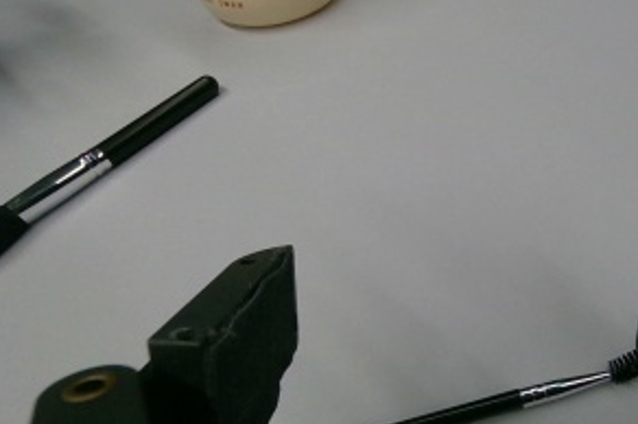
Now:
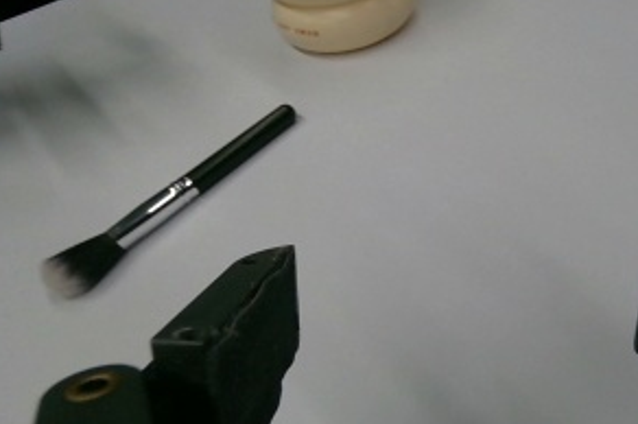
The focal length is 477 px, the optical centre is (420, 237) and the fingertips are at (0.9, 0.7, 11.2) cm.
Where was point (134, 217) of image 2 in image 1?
[38, 189]
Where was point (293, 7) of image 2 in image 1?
out of view
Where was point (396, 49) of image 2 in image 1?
[327, 23]
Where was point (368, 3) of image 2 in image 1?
out of view
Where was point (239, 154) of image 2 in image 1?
[156, 125]
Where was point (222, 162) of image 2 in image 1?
[137, 134]
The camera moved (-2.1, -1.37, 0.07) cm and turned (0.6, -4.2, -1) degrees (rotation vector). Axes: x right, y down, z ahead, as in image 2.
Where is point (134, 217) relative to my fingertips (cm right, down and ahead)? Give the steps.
Same point in image 1: (38, 189)
Lens distortion: small
Corrected for the turn = (38, 189) rotated by (-0.6, 4.2, 1) degrees = (93, 190)
Shift in x = 93 - 134 = -41 px
Pixels from centre = 93 - 420 = -327 px
Depth = (focal length × move right - pixels from centre × move ahead) / shift = (477 × (-2.1) - (-327) × 0.07) / (-41) = (-1001.7 - (-22.89)) / (-41) = -978.81 / (-41) = 23.9 cm
Right of the camera = (x - centre x) × depth / focal length = (134 - 420) × 23.9 / 477 = -14.3 cm
Down from the camera = (y - centre y) × depth / focal length = (217 - 237) × 23.9 / 477 = -1.0 cm
From the fingertips = (right, down, depth) - fingertips = (-14.3, -1.0, 23.9) - (0.9, 0.7, 11.2) = (-15.2, -1.7, 12.7) cm
Between the fingers? no
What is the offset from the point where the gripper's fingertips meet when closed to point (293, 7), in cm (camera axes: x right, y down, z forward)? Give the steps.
Same point in image 1: out of view, so can't triangulate
Depth by eye ≈ 30.7 cm
Right of the camera ≈ -8.3 cm
Down from the camera ≈ -14.9 cm
From the fingertips = (right, down, depth) - fingertips = (-8.3, -14.9, 30.7) - (0.9, 0.7, 11.2) = (-9.2, -15.6, 19.5) cm
Between the fingers? no
